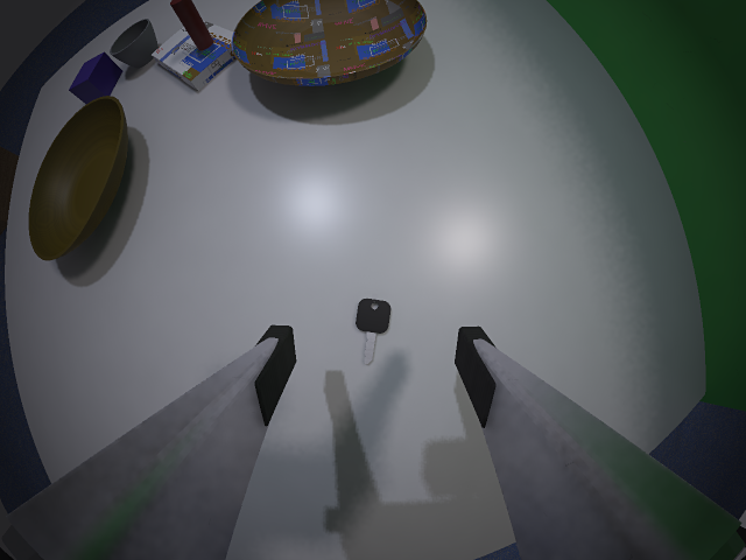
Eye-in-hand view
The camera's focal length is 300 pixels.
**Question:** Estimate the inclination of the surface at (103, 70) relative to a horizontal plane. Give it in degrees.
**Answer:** 90°

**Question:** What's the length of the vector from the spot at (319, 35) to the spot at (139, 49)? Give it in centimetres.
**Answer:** 20.0 centimetres

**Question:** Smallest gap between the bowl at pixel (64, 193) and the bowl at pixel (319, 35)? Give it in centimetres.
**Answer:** 9.9 centimetres

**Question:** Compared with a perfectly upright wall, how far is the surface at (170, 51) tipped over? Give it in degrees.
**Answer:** 87°

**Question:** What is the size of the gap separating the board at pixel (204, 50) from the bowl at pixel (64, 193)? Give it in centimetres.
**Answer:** 5.9 centimetres

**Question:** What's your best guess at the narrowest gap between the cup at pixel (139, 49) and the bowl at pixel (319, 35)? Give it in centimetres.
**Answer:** 13.0 centimetres

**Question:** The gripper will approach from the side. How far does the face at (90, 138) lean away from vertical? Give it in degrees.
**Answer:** 48°

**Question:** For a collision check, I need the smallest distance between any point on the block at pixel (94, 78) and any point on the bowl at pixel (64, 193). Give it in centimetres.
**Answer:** 4.8 centimetres

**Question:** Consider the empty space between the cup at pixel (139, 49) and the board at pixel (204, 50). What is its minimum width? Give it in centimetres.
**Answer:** 1.3 centimetres

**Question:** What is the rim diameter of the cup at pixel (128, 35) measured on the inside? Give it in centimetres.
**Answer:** 5.1 centimetres

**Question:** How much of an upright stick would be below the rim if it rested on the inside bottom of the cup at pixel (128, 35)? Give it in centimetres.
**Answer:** 3.5 centimetres

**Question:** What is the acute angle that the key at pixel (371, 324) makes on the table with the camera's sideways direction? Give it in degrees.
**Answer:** 82°

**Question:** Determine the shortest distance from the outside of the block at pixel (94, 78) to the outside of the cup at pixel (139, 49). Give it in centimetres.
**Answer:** 1.0 centimetres

